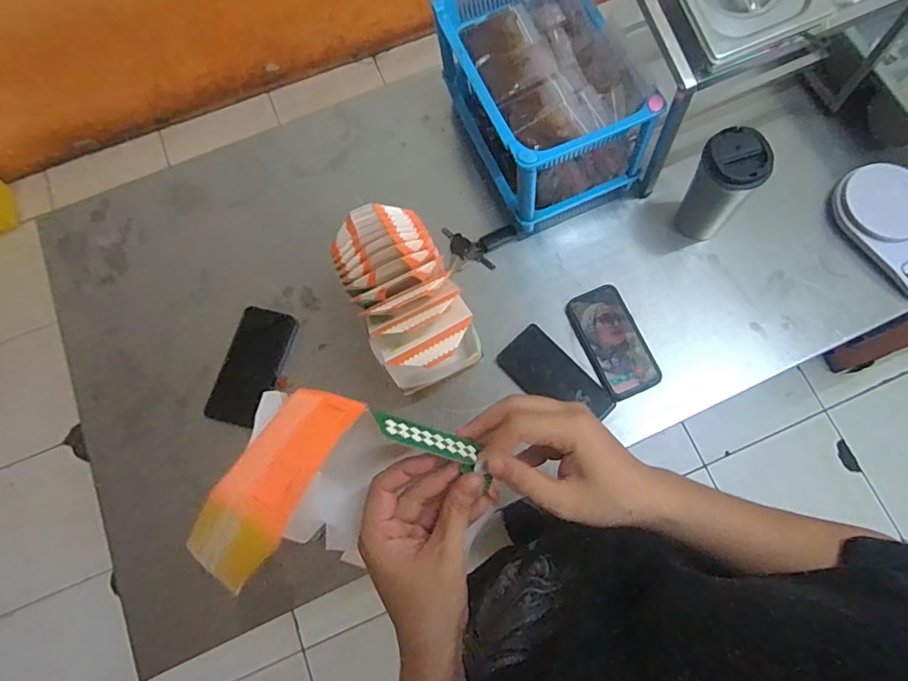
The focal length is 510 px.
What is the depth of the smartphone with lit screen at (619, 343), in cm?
74.4
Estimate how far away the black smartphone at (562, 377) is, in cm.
73.1
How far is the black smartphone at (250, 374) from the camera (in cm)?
75.3
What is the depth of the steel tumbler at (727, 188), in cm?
71.8
